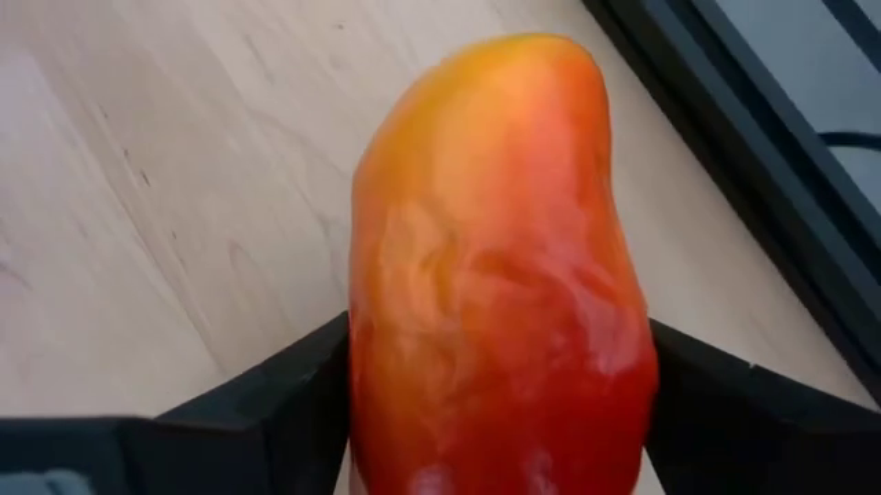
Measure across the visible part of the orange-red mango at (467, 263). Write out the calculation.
Physical span ≈ 5.1 cm
Edges: (350, 263), (629, 263)
Span in pixels = 629 - 350 = 279 px
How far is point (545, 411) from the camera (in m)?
0.068
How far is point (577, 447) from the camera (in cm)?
6.9
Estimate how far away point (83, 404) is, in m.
0.124
